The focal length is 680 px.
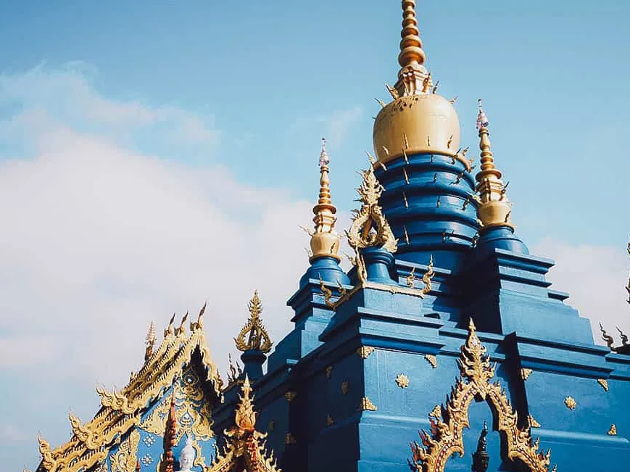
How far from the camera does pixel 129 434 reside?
16170mm

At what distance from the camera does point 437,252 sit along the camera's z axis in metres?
16.7

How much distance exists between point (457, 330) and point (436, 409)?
7218 millimetres

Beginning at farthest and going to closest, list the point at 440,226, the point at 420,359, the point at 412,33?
the point at 412,33 > the point at 440,226 > the point at 420,359

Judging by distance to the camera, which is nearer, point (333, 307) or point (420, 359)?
point (420, 359)

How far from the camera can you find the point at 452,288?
15.4m

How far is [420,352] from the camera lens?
38.6 ft

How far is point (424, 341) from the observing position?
38.5 ft

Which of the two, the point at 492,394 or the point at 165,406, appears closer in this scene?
the point at 492,394

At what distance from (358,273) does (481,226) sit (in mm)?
4715

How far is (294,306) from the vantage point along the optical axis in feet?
54.2

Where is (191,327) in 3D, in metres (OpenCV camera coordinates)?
(-3.24, 2.39, 17.69)

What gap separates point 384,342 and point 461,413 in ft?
19.2

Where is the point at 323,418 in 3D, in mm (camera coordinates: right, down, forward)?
(163, 3393, 12553)

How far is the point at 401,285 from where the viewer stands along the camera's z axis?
13335 millimetres

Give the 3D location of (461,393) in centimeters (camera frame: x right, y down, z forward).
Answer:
(124, 133, 570)

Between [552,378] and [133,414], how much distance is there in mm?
9613

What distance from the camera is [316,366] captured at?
13.1 m

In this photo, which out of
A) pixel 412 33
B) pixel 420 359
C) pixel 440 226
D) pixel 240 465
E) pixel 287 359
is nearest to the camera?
pixel 240 465

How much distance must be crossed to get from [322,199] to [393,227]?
2212mm

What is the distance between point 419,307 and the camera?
510 inches

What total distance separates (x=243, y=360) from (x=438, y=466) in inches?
479

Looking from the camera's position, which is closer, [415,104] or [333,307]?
[333,307]
